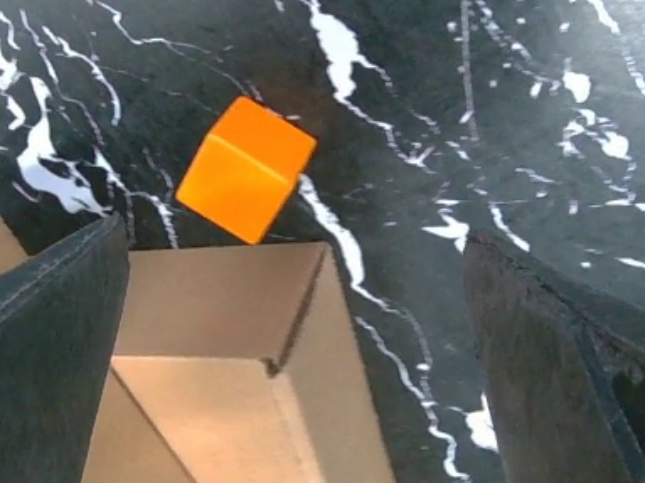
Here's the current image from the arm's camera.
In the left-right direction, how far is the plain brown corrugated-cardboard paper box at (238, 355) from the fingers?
Left 1.5 cm.
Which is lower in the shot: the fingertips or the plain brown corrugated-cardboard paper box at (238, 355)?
The plain brown corrugated-cardboard paper box at (238, 355).
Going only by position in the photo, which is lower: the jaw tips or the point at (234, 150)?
The jaw tips.
